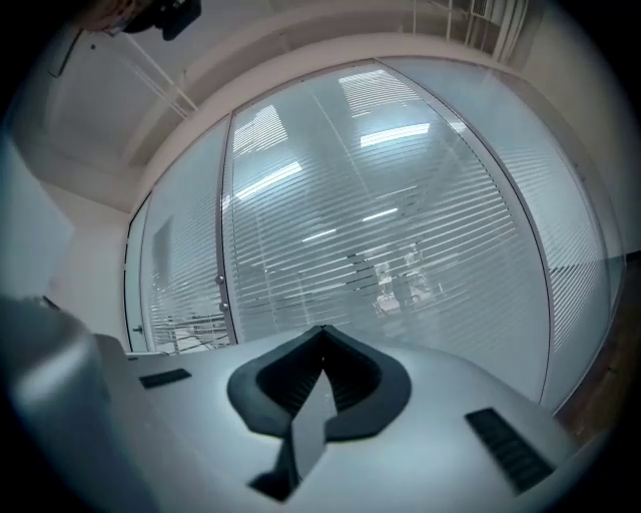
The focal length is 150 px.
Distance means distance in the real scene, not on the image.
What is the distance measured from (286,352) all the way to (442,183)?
55.2 centimetres

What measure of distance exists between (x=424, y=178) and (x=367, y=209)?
0.694 ft

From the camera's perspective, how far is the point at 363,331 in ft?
1.171

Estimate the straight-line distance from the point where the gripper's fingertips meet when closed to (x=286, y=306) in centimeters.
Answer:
34.4

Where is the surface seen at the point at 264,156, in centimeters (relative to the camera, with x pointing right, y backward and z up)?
(-24.1, -55.7, 41.3)

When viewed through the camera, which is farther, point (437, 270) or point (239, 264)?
point (239, 264)

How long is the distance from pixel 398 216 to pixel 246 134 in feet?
2.794

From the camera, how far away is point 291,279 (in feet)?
1.423

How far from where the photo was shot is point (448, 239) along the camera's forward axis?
13.35 inches

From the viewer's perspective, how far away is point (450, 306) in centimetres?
30.9

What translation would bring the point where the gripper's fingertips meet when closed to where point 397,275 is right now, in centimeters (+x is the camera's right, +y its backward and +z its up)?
(20.0, -25.5, -0.1)

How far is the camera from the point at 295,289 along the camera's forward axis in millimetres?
425

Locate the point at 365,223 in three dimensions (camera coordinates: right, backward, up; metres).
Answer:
(0.121, -0.407, 0.083)

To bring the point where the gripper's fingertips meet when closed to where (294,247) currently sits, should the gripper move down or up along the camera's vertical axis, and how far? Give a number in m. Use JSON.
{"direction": "up", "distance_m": 0.071}

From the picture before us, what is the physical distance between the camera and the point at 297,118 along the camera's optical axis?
1.847 feet

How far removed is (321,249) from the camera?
427mm

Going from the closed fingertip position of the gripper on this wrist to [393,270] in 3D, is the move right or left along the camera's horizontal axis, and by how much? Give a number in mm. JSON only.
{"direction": "right", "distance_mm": 191}

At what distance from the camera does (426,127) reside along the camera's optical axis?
1.321ft

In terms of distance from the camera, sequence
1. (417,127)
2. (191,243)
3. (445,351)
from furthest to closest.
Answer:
(191,243) > (417,127) > (445,351)

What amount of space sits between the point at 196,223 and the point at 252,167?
1.224ft

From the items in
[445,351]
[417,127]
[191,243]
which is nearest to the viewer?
[445,351]

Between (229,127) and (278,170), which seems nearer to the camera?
(278,170)

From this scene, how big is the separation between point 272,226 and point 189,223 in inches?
20.49

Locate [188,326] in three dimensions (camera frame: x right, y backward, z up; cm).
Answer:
(-59.7, -51.1, -32.5)

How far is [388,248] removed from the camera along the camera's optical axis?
14.92 inches

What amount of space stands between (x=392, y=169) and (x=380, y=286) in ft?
1.161
